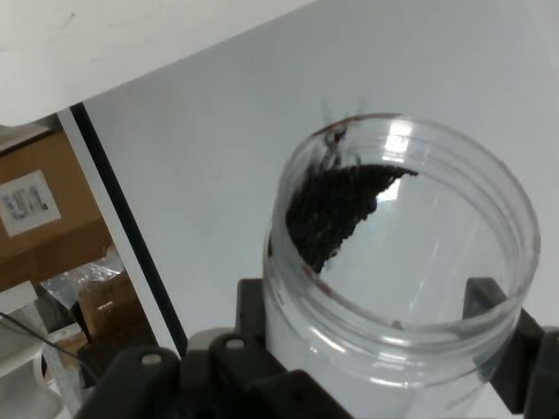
Q1. What's the distance from my viewpoint to the point at (227, 74)?
A) 4174 mm
B) 536 mm
C) 2106 mm
D) 1062 mm
A1. D

Q2. Distance of the point at (66, 259) from the lens?
A) 1237 mm
B) 633 mm
A2. A

Q3. Distance of the point at (277, 63) from the lens?
A) 3584 mm
B) 1051 mm
C) 1941 mm
D) 6619 mm
A3. B

Q4. Which of the point at (130, 60) and the point at (398, 80) is at the greater distance from the camera?
A) the point at (130, 60)
B) the point at (398, 80)
A4. B

Q5. What's the range from the camera to the point at (251, 82)?
A) 1059 mm
B) 1867 mm
A5. A

Q6. please estimate depth for the point at (320, 69)
A) 3733 mm
B) 1969 mm
C) 7076 mm
D) 1039 mm
A6. D

